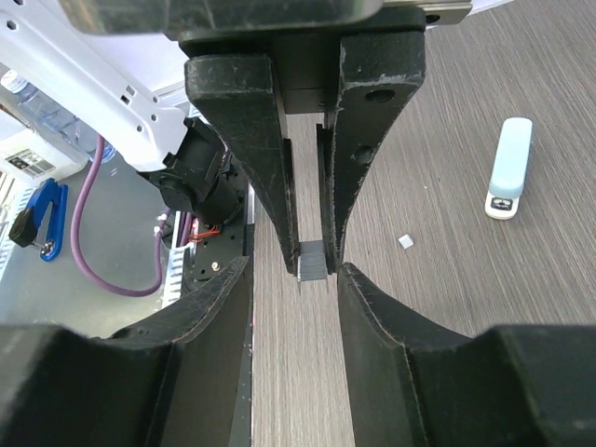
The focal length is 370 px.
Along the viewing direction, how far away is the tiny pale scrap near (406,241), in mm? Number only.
394

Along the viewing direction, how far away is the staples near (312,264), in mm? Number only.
165

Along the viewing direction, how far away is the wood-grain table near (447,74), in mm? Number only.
480

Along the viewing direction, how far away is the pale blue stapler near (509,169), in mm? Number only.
337

